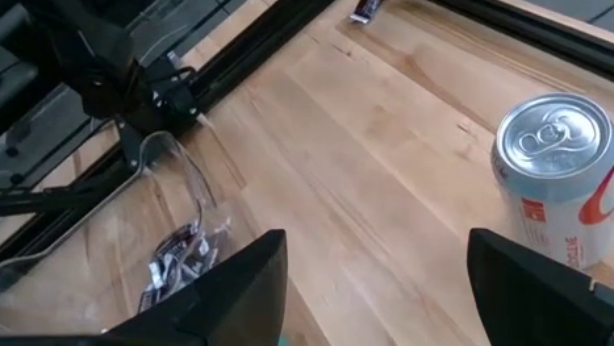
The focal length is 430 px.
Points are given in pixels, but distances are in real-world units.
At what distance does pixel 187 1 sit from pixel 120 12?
1.692 ft

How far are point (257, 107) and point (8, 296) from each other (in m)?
0.437

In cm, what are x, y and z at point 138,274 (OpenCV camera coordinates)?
(-19.3, 11.7, 50.9)

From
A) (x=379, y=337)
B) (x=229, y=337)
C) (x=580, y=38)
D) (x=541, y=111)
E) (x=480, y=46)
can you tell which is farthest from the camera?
(x=480, y=46)

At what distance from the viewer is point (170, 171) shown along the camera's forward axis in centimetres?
58.7

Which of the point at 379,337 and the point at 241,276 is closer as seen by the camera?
the point at 241,276

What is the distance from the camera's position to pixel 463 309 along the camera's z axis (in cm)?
30.4

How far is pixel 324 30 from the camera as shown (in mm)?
582

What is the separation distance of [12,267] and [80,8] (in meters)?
0.393

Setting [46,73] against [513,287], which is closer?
[513,287]

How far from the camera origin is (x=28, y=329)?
0.560m

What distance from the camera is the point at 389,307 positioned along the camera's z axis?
0.334 m

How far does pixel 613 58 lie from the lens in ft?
1.091

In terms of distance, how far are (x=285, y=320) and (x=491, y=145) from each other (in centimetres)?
23.7

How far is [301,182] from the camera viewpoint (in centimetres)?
45.5

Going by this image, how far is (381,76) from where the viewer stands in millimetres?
477

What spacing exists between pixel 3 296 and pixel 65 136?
2.591 meters

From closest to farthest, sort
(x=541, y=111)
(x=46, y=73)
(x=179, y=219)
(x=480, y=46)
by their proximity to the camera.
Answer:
1. (x=541, y=111)
2. (x=480, y=46)
3. (x=179, y=219)
4. (x=46, y=73)

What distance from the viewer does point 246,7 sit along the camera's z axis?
2.398 ft

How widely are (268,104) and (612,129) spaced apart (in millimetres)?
418

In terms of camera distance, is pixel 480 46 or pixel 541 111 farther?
pixel 480 46

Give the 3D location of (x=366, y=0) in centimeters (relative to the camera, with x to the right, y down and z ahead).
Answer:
(7.7, -22.2, 54.3)

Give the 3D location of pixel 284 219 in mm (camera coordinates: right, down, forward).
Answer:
(-22, 47, 440)
